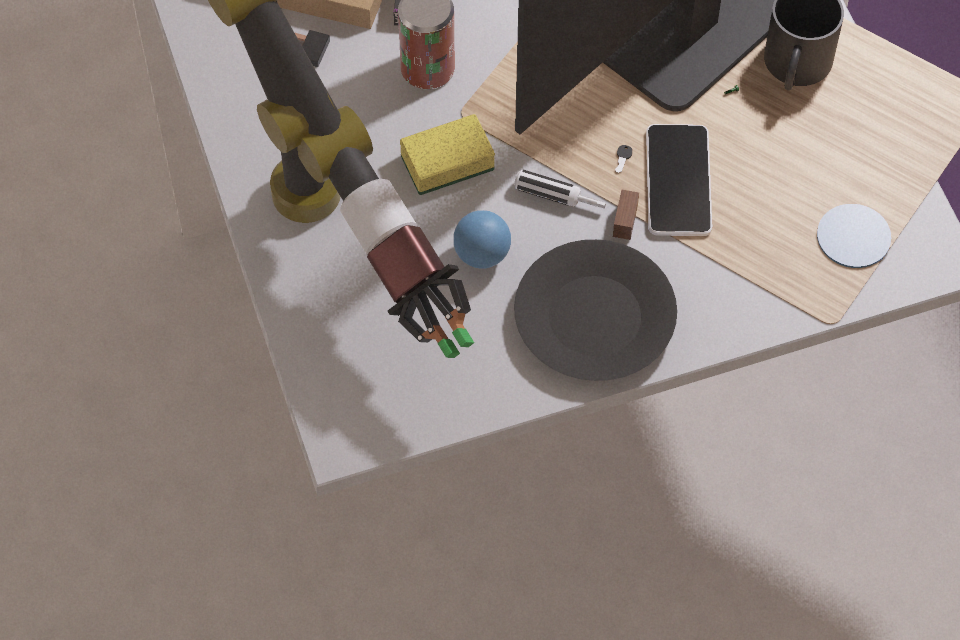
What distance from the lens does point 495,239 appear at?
2.579 meters

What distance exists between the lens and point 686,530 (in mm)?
3327

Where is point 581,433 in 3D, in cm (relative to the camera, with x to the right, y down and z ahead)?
(15.2, 17.0, 340.5)

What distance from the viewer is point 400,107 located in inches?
107.87

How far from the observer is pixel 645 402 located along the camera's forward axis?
343.1 cm

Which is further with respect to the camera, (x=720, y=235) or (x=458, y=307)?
(x=720, y=235)

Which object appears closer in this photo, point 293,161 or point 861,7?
point 293,161

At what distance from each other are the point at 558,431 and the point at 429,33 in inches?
36.36

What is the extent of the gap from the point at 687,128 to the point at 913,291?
33.3 cm

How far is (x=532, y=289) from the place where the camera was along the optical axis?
8.524 feet

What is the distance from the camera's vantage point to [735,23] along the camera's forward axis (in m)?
2.788

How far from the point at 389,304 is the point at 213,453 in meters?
0.863

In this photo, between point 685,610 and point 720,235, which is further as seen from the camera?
point 685,610

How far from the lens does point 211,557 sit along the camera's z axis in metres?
3.304

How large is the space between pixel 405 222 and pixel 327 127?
139 mm

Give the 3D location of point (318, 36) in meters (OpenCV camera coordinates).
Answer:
(-0.197, -0.346, 2.776)

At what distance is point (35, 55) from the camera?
147.52 inches
